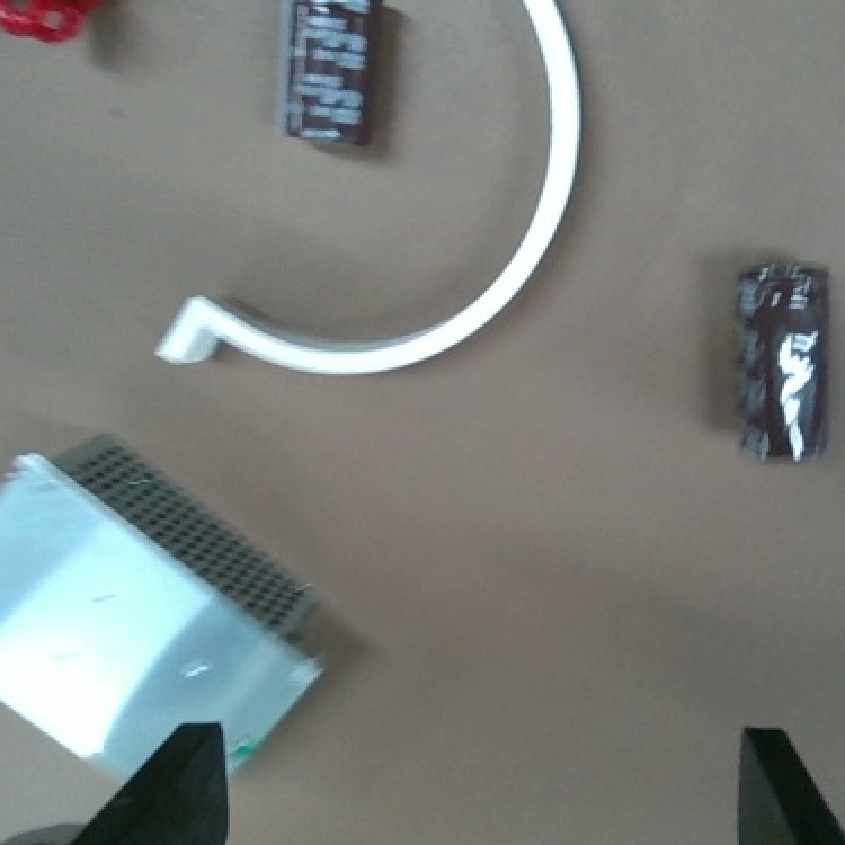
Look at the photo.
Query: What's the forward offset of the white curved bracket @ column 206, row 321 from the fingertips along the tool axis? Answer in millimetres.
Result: approximately 142 millimetres
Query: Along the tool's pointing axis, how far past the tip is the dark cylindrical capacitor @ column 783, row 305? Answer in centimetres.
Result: approximately 12.5 centimetres
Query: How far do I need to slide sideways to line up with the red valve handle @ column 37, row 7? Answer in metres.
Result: left: 0.140 metres
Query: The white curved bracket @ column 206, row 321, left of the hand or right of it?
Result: left
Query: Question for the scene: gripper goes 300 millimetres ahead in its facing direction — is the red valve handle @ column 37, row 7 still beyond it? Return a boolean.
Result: false
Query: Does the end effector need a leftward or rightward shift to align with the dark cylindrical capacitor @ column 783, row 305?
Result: right
